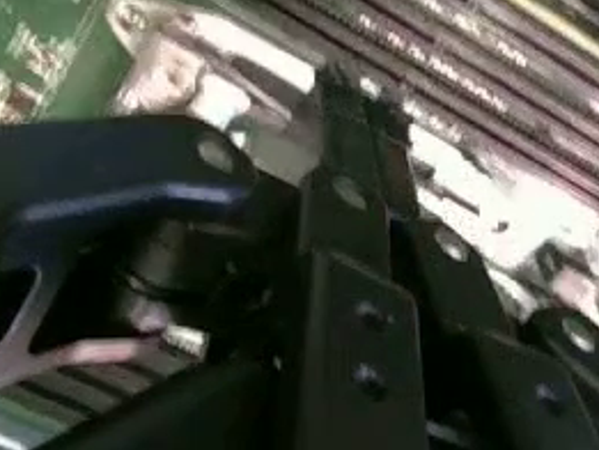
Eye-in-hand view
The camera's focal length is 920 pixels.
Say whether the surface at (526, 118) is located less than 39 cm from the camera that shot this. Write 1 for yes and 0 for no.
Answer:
1
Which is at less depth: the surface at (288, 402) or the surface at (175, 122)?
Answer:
The surface at (288, 402).
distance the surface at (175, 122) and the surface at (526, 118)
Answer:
10.0 cm.
